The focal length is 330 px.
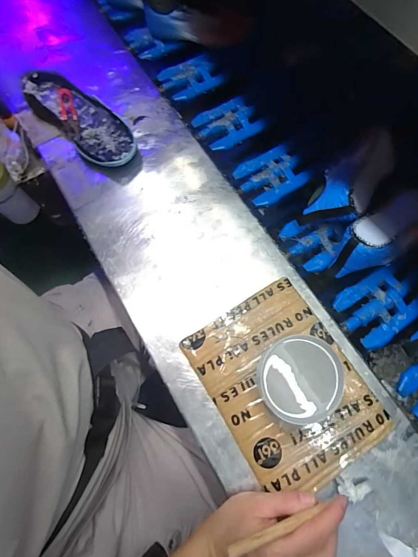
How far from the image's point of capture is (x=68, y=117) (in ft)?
1.872

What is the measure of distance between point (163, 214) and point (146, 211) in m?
0.029

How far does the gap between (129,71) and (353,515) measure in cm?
79.7

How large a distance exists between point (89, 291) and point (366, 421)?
0.495 m

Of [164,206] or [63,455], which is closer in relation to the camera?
[63,455]

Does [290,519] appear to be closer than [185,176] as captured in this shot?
Yes

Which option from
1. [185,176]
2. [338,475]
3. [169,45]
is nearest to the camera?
[338,475]

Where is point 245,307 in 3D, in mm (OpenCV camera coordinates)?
(53, 39, 458)

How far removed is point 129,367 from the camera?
24.15 inches

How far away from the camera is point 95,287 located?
25.09 inches

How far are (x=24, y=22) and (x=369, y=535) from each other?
1038 mm

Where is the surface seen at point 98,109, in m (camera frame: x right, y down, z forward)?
(-0.194, -0.303, 0.582)

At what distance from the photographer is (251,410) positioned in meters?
0.421

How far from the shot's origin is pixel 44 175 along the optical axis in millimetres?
652

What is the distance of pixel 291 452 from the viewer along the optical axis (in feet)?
1.317

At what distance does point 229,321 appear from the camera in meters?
0.453

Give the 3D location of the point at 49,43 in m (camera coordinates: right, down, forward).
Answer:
(-0.328, -0.490, 0.680)

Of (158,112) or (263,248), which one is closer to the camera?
(263,248)

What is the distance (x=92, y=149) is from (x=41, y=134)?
0.108m

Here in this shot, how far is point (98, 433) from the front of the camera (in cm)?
42.2

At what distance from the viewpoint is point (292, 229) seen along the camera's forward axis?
541 millimetres

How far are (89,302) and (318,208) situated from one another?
430 millimetres

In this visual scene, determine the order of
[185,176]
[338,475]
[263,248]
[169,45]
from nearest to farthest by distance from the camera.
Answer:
[338,475] → [263,248] → [185,176] → [169,45]
